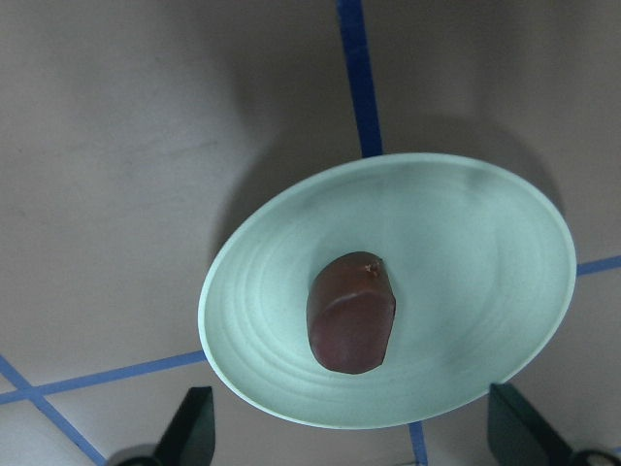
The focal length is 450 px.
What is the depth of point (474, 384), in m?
0.29
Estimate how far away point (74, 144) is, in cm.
21.5
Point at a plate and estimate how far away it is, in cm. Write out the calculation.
Location: (475, 248)
Edge pixels: (200, 337), (573, 244)
Span in the image = sqrt((573 - 200)^2 + (337 - 244)^2) = 384 px
Actual span ≈ 19.7 cm
Distance = focal length * actual span / span in the image = 450 * 19.7 / 384 = 23.1 cm
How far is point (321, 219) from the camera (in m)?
0.23
